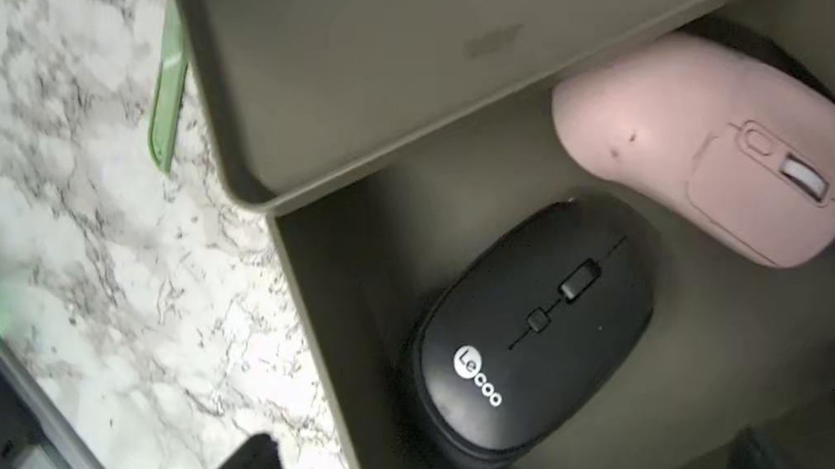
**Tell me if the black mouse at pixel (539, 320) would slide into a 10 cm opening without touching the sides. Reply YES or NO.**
YES.

